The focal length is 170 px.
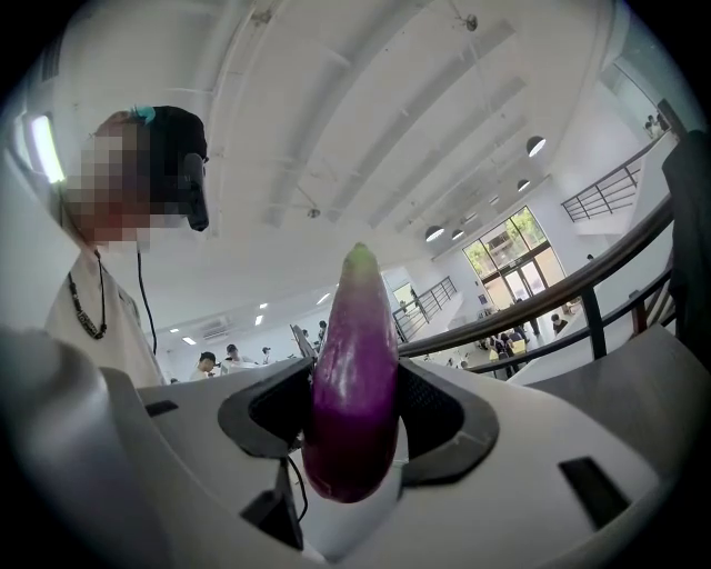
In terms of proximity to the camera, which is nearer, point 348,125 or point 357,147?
point 348,125

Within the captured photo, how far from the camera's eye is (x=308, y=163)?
7.574 feet

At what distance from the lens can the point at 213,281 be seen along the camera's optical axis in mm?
2032

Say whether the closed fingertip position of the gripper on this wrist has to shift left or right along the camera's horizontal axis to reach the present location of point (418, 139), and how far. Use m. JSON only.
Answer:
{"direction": "right", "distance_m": 1.217}

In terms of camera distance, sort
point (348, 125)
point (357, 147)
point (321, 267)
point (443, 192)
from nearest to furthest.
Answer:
point (348, 125) → point (357, 147) → point (321, 267) → point (443, 192)

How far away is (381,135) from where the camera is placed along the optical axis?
2383 millimetres

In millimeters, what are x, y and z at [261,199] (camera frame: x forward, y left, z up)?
(2412, 1552, 1311)

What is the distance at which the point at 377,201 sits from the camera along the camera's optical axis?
3.91 meters

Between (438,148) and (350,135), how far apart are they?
6.840ft

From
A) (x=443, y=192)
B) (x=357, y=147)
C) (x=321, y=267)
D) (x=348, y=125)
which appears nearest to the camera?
(x=348, y=125)

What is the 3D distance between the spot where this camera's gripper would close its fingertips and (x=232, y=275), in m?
2.86

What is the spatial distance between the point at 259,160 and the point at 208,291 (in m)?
1.97

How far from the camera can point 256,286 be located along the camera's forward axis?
2421mm

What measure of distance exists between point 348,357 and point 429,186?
16.345 ft

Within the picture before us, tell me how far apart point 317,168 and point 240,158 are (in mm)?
1231

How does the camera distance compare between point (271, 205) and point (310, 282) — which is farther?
point (310, 282)

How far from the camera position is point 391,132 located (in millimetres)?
2374

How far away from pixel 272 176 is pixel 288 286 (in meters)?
1.80

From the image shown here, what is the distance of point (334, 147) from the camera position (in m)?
2.28

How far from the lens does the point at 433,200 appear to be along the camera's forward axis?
4365mm

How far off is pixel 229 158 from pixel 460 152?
459.3cm

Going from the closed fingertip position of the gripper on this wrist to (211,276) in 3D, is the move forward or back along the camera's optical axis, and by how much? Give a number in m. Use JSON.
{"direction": "forward", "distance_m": 1.932}

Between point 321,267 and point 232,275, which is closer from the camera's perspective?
point 232,275

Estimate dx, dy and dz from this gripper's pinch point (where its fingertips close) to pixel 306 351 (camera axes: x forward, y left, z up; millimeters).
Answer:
(2632, 861, -1222)

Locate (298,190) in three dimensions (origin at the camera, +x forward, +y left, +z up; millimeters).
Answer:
(2683, 1013, 1559)

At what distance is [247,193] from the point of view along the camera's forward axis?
2.17 meters

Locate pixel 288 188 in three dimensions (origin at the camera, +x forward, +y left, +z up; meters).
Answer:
(2.449, 1.103, 1.482)
